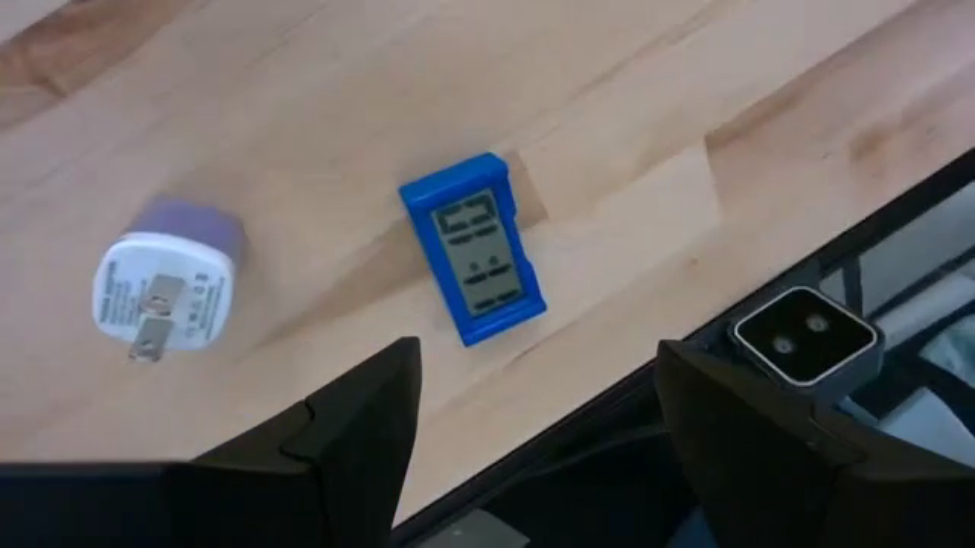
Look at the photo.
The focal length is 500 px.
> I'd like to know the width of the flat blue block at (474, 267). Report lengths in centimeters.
3.2 cm
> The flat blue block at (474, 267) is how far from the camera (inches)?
6.7 in
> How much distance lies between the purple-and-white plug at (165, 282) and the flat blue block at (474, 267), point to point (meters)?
0.090 m
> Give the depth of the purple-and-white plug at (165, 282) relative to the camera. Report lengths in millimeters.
119 mm
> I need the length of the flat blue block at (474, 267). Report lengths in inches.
2.4 in
